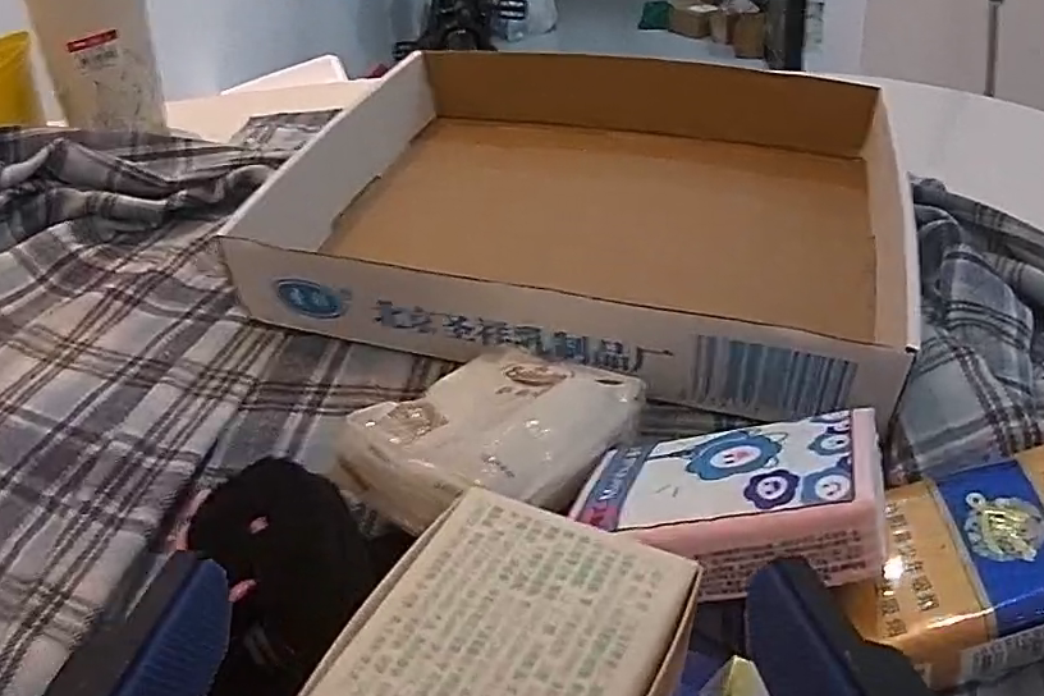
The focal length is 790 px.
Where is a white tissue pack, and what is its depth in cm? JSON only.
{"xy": [495, 433], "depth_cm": 19.6}
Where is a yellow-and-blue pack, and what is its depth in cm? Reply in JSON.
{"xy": [1020, 561], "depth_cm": 14.1}
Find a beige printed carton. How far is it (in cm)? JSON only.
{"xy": [502, 669], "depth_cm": 10.4}
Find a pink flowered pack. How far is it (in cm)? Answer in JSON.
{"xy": [751, 509], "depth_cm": 15.3}
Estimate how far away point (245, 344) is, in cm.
28.8
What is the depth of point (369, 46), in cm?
231.1
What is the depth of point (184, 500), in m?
0.229
